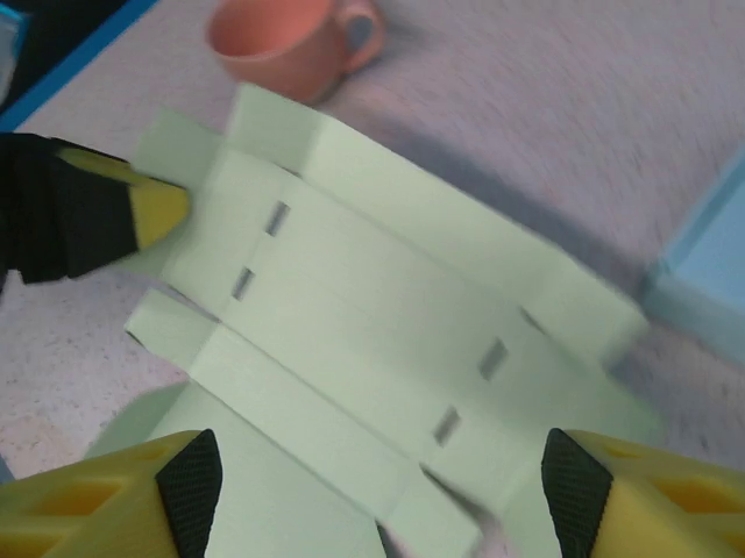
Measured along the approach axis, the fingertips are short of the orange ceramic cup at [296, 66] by 32.9 centimetres.
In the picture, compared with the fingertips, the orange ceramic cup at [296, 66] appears higher.
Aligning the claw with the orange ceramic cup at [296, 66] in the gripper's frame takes 6.5 centimetres left and 6.8 centimetres up.
